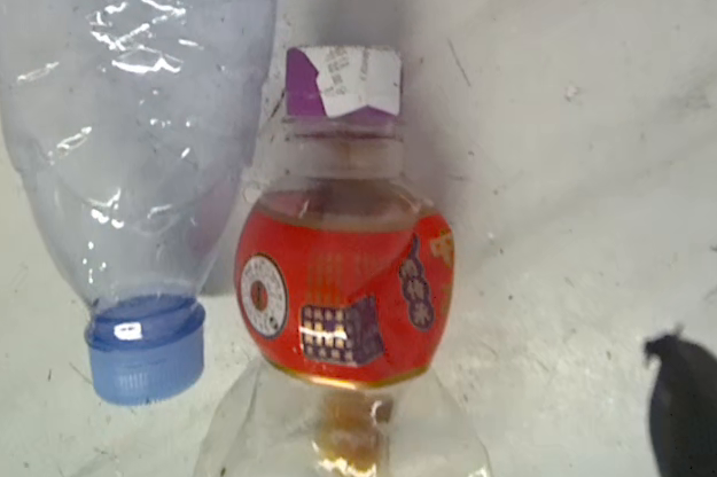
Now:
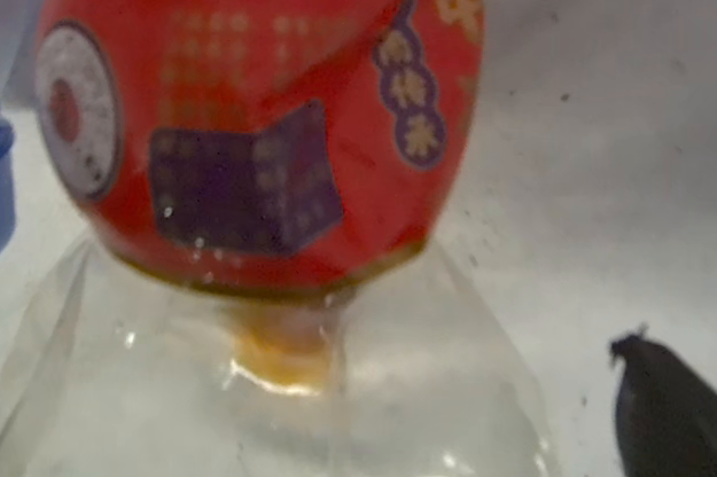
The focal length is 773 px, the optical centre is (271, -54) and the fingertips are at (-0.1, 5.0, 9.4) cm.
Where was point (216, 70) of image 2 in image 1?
[329, 278]
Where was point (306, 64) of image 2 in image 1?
[368, 276]
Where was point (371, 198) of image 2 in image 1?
[398, 342]
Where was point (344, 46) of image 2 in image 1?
[385, 268]
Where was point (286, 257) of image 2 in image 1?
[358, 367]
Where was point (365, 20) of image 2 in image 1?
[395, 255]
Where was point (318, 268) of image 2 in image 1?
[373, 374]
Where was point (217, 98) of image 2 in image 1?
[330, 291]
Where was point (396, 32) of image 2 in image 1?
[409, 261]
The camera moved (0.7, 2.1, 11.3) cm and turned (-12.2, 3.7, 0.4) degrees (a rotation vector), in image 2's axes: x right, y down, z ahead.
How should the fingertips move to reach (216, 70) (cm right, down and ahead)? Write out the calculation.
Match in image 1: (329, 278)
Lens distortion: small
Corrected for the turn = (329, 278) rotated by (12.2, -3.7, -0.4) degrees = (278, 96)
Disparity in x = 278 - 216 = 62 px
Pixels from centre = 278 - 271 = 7 px
Depth = (focal length * move right - pixels from centre * move ahead) / disparity = (773 * 0.7 - 7 * 11.3) / 62 = (541.1 - 79.1) / 62 = 462 / 62 = 7.5 cm
Right of the camera = (x - centre x) * depth / focal length = (216 - 271) * 7.5 / 773 = -0.5 cm
Down from the camera = (y - centre y) * depth / focal length = (70 - (-54)) * 7.5 / 773 = 1.2 cm
From the fingertips = (right, down, depth) - fingertips = (-0.5, 1.2, 7.5) - (-0.1, 5.0, 9.4) = (-0.4, -3.8, -1.9) cm
Between the fingers? no
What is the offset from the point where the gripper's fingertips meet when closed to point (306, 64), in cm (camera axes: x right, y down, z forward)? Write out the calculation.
Match in image 1: (368, 276)
Lens distortion: small, but non-square pixels can throw off triangulation
Estimated depth ≈ 7.8 cm
Right of the camera = (x - centre x) * depth / focal length = (306 - 271) * 7.8 / 773 = 0.4 cm
Down from the camera = (y - centre y) * depth / focal length = (64 - (-54)) * 7.8 / 773 = 1.2 cm
From the fingertips = (right, down, depth) - fingertips = (0.4, 1.2, 7.8) - (-0.1, 5.0, 9.4) = (0.5, -3.8, -1.6) cm
Between the fingers? no
